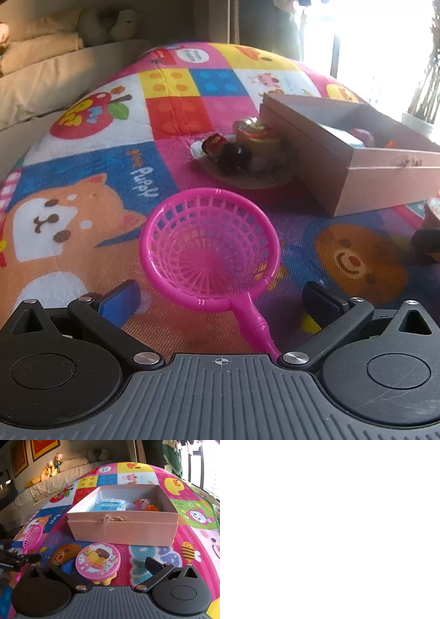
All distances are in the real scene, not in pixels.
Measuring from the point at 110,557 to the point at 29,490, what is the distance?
2282mm

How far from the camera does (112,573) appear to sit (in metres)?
0.098

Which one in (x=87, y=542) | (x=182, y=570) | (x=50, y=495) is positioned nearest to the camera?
(x=182, y=570)

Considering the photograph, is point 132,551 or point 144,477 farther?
point 144,477

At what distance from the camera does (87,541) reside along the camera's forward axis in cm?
20.8

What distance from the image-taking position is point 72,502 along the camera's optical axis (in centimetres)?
42.2

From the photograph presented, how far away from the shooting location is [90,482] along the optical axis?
18.01 inches

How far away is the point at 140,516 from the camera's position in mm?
146

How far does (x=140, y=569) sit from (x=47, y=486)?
71.81 inches

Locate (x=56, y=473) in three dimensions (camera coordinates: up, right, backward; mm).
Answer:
(917, -854, -1205)

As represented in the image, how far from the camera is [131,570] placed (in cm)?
14.7

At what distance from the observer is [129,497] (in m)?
0.317

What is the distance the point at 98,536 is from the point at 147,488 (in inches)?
8.66

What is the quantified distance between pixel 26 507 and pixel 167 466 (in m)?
2.318

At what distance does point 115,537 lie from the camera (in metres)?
0.182

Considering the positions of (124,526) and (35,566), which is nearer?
(35,566)

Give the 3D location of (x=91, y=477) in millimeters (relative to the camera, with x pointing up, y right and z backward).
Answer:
(296, -110, -476)

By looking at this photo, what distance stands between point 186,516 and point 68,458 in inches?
64.28

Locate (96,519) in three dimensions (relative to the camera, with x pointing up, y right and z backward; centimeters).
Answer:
(2.3, -2.6, -16.8)

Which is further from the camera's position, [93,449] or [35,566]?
[93,449]

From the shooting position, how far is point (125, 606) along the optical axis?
0.137 ft

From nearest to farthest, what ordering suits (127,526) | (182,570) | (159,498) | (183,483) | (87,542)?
(182,570) → (127,526) → (87,542) → (159,498) → (183,483)

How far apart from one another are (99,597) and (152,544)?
148 mm
